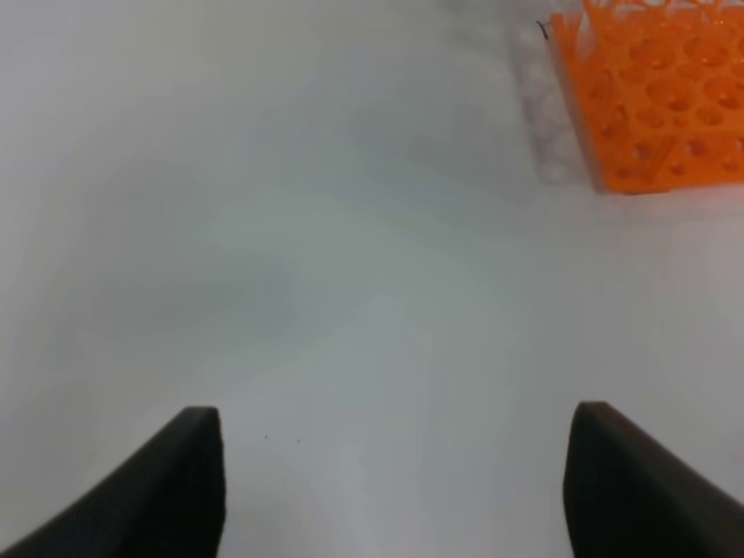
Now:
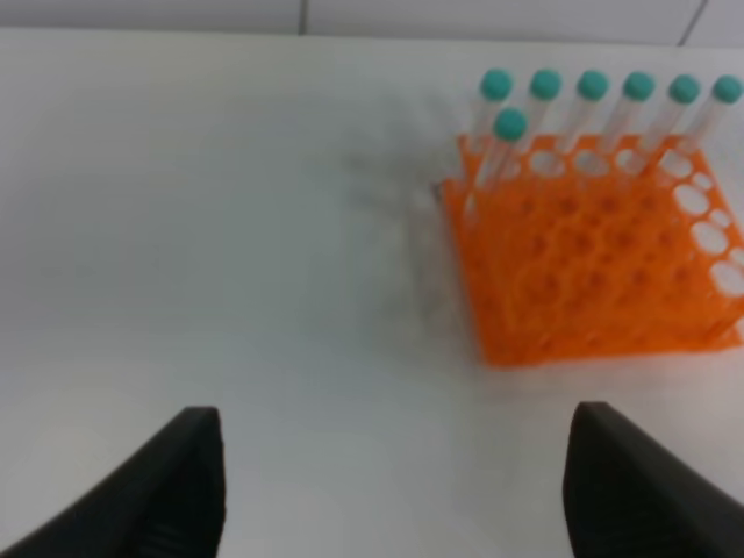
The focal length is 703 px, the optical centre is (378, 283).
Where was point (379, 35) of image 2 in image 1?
out of view
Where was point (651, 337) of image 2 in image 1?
out of view
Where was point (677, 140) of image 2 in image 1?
out of view
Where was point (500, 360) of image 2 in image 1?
[624, 187]
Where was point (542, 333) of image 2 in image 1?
[673, 147]
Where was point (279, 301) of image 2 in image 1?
[382, 139]
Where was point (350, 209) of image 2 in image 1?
[452, 51]
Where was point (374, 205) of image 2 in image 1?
[478, 45]
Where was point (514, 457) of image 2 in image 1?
[644, 282]
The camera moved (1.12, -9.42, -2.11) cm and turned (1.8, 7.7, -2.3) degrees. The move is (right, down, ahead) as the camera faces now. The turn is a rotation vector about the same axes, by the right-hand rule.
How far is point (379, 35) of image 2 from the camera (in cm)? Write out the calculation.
In image 1: out of view, so can't triangulate
Depth ≈ 67.7 cm
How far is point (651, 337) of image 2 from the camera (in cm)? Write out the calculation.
In image 1: out of view, so can't triangulate
Depth ≈ 51.0 cm
